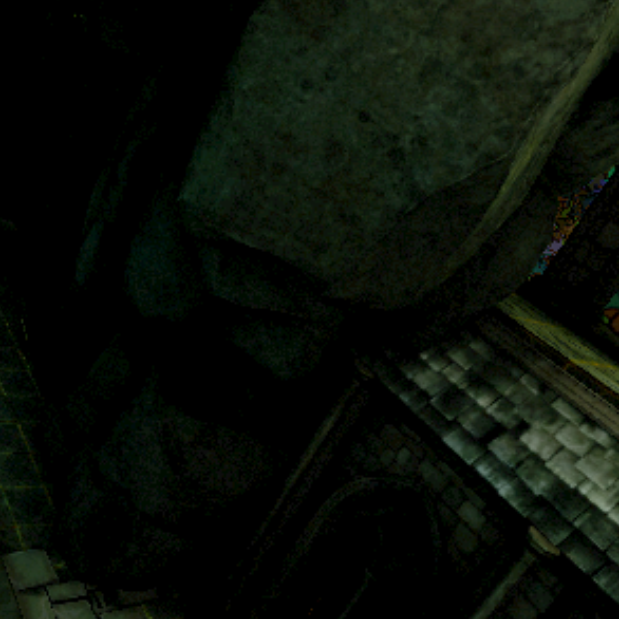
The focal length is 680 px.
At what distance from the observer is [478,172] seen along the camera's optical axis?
7937 millimetres

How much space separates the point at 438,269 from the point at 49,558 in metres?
8.33

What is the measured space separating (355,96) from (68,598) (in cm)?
934

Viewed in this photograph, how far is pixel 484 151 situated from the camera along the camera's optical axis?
779 cm

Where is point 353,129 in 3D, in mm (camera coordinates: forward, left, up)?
(8242, -520, 2228)

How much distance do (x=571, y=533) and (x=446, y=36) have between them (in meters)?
6.14

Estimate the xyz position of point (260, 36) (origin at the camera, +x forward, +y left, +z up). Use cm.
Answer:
(805, 60, 341)

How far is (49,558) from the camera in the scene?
12.0m

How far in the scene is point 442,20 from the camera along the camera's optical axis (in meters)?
7.43

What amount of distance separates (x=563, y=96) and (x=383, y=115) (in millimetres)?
1918

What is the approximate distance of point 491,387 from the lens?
10666 mm

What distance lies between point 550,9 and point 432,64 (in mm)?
1269

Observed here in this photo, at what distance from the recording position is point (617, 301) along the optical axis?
1126 inches

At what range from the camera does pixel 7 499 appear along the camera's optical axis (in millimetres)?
12448

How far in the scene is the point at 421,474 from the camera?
34.5 feet

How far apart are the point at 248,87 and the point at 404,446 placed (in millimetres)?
5725

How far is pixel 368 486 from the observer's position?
1102cm

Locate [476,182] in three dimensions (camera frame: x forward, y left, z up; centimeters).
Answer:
(808, -187, 151)
